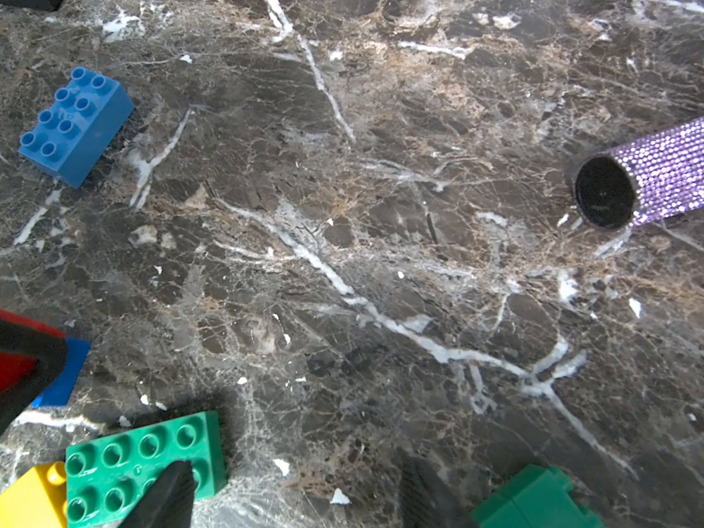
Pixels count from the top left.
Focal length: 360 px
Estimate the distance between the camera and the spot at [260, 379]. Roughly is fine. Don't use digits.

Seven inches

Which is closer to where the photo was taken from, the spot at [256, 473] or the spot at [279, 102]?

The spot at [256, 473]

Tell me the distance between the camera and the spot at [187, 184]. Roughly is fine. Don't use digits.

Eight inches

